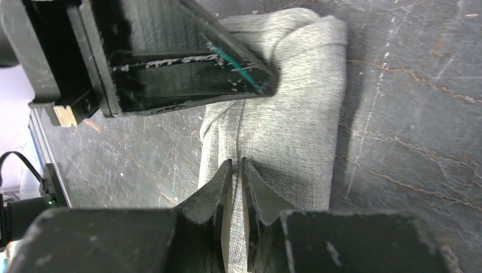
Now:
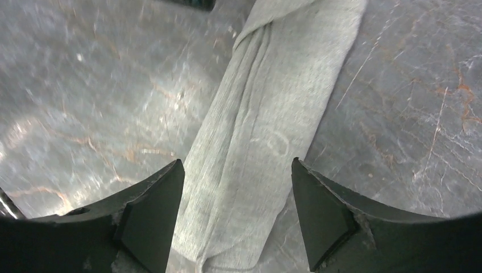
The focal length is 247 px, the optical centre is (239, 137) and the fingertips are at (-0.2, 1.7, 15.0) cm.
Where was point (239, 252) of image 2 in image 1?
out of view
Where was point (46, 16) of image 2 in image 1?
[107, 147]
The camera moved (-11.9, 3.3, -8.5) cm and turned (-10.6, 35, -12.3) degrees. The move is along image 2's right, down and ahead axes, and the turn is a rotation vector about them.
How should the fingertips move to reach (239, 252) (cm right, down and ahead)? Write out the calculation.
Match in image 1: out of view, so can't triangulate
Estimated depth ≈ 20.7 cm
Right of the camera ≈ -0.1 cm
Down from the camera ≈ 9.8 cm
From the fingertips = (right, down, depth) − fingertips = (-0.1, 9.8, 20.7) − (-0.2, 1.7, 15.0) = (0.1, 8.1, 5.7) cm
If I closed now, would that point be between the fingertips? no
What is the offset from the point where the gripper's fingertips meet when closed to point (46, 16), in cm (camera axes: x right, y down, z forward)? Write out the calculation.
Match in image 1: (107, 147)
Lens distortion: small
Without the rotation = (107, 147) rotated by (10.6, -35, 12.3) degrees = (-251, 1)
Disparity in x = -251 − 46 = -297 px
Pixels from centre = -251 − 239 = -490 px
Depth = (focal length × move right − pixels from centre × move ahead) ÷ disparity = (247 × (-11.9) − (-490) × (-8.5)) ÷ (-297) = (-2939.3 − 4165) ÷ (-297) = -7104.3 ÷ (-297) = 23.9 cm
Right of the camera ≈ -19.0 cm
Down from the camera ≈ -11.8 cm
From the fingertips = (right, down, depth) − fingertips = (-19.0, -11.8, 23.9) − (-0.2, 1.7, 15.0) = (-18.8, -13.5, 8.9) cm
If I closed now, would that point be between the fingertips? no
